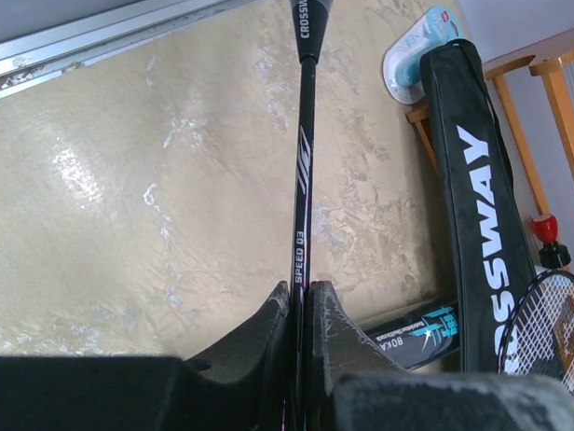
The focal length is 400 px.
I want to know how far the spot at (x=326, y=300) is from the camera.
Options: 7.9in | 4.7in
4.7in
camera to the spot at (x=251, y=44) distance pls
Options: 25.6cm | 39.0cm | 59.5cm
39.0cm
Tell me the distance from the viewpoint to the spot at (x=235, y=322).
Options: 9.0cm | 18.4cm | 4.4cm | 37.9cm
37.9cm
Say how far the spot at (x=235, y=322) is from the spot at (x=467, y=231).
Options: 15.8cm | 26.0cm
26.0cm
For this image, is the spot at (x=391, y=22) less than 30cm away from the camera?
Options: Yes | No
No
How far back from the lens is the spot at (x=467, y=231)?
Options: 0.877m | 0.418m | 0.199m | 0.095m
0.418m
